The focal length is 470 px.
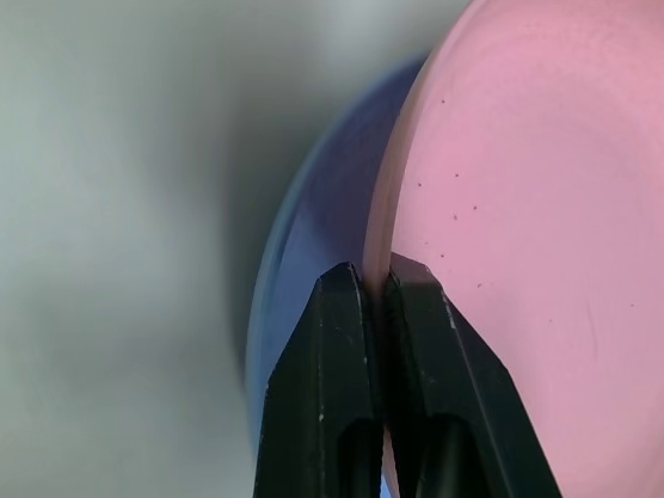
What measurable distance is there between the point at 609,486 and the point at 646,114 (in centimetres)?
13.1

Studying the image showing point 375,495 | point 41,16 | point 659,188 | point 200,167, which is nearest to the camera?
point 375,495

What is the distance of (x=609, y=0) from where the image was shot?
151 millimetres

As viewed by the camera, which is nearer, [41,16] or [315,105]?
[41,16]

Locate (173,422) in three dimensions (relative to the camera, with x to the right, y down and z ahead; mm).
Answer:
(-44, 48, 130)

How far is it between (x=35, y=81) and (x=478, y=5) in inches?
4.34

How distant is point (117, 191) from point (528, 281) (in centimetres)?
12.0

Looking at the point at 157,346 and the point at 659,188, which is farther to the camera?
the point at 659,188

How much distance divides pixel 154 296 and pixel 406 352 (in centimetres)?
8.3

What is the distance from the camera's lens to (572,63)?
152 millimetres

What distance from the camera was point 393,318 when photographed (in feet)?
0.251

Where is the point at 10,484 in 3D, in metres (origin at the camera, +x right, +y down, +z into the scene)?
(-0.074, 0.054, 0.106)

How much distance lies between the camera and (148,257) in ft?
0.414

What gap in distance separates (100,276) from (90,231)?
1.2 cm

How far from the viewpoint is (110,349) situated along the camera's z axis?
12.0cm

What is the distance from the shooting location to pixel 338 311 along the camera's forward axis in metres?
0.074

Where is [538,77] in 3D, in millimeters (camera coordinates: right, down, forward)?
(63, -52, 145)

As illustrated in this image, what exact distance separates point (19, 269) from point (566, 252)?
0.511 ft

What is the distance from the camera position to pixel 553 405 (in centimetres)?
14.9

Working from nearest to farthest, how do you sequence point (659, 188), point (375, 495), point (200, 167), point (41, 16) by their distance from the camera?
point (375, 495), point (41, 16), point (200, 167), point (659, 188)

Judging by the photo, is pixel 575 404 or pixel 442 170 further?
pixel 575 404

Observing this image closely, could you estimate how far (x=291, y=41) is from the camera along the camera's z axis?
15.6cm

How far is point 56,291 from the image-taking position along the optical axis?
0.367 feet
